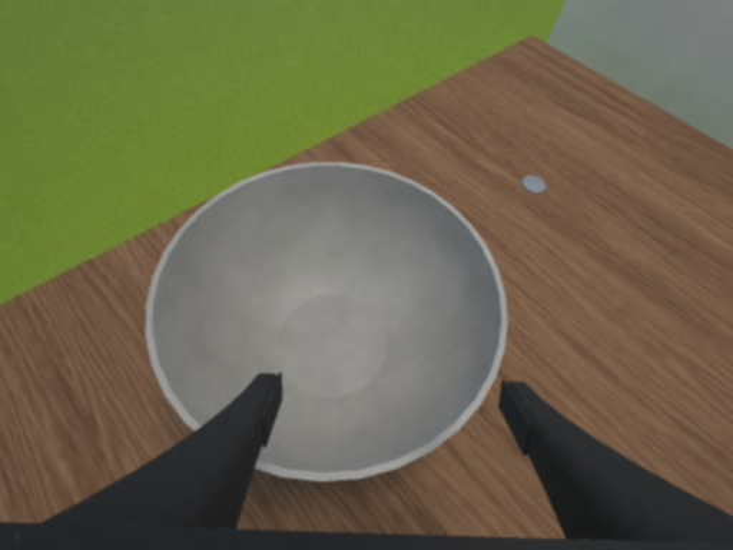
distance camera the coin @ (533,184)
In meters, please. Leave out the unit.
0.361
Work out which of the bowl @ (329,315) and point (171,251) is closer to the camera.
point (171,251)
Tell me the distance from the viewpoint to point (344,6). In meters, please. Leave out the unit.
1.914
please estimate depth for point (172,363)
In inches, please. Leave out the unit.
7.7
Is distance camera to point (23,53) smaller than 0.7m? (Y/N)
N
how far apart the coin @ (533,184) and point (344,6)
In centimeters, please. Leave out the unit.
195.4
